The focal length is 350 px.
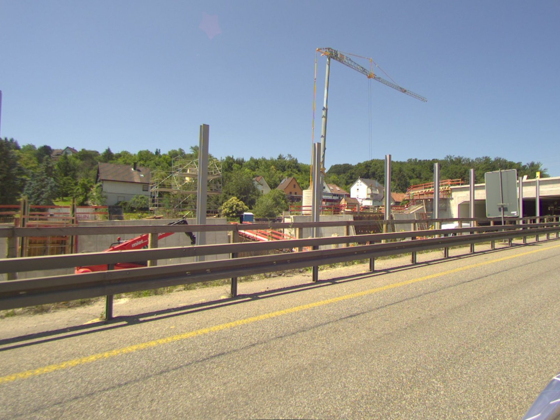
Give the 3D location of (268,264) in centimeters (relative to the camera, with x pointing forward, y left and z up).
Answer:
(3572, 115, -532)

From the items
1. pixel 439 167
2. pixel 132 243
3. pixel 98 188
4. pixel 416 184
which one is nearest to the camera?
pixel 132 243

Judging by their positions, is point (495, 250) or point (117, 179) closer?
point (495, 250)

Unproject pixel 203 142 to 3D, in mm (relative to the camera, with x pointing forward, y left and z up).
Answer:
(10822, 2367, 2024)

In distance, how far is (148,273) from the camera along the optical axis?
18506mm

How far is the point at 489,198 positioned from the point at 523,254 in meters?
5.10

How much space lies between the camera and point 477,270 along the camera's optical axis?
8.35 meters

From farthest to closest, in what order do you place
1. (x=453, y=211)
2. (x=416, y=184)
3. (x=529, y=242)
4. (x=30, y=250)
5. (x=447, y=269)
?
(x=416, y=184)
(x=453, y=211)
(x=30, y=250)
(x=529, y=242)
(x=447, y=269)

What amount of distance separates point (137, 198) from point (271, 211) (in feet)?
102

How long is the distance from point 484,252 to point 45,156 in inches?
2215

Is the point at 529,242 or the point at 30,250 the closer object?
the point at 529,242

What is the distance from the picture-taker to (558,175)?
47524 mm

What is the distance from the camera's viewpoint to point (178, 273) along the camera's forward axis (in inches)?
764

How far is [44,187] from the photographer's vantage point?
4795 cm

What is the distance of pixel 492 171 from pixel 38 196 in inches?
2197

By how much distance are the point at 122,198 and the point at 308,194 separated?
45.7 m

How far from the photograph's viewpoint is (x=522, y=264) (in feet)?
30.8

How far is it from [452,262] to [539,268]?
2.00 metres

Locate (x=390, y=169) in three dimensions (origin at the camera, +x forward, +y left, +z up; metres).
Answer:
(17.04, -5.45, 1.93)

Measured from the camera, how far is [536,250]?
12.7 m

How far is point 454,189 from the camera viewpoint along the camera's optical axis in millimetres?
58923

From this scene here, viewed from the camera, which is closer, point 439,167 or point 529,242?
point 529,242

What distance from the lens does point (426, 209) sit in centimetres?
6002
